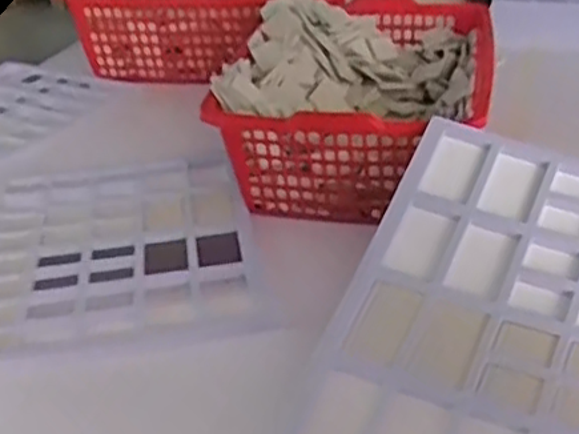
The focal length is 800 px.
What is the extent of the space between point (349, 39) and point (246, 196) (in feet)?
1.06

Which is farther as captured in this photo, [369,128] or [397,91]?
[397,91]

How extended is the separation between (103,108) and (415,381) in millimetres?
848

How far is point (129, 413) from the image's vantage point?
76.4cm

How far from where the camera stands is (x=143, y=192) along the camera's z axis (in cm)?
110.6

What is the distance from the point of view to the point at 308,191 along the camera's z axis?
3.289ft

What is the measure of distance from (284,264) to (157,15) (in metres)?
0.60

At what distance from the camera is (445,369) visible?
704 millimetres

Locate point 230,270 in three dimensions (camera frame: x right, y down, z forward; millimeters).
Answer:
(-69, 64, 947)

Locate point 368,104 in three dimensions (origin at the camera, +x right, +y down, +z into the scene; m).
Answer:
(0.113, -0.162, 1.147)

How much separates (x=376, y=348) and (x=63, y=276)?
0.42 metres

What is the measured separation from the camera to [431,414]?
2.249 ft

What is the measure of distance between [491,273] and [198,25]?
0.78m

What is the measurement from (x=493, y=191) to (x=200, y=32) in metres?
0.68

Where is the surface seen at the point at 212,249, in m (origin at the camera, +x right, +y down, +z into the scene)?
(-0.095, 0.040, 0.986)

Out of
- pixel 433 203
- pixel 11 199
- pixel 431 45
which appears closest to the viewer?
pixel 433 203

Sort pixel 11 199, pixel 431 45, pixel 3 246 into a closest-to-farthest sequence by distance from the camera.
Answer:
pixel 3 246
pixel 11 199
pixel 431 45

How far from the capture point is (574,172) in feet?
2.69

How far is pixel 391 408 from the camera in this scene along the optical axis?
0.70 metres

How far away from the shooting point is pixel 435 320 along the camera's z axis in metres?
0.73

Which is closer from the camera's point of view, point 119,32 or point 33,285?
point 33,285

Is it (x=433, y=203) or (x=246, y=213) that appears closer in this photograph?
(x=433, y=203)

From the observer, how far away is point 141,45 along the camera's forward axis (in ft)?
4.57
